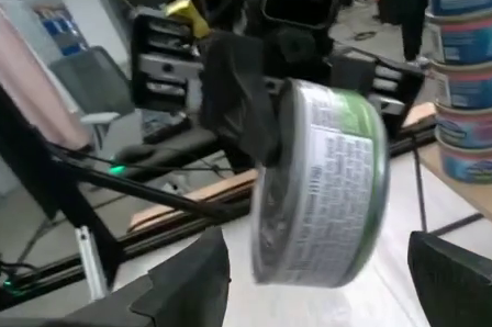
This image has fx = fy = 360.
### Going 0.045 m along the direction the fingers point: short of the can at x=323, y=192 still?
no

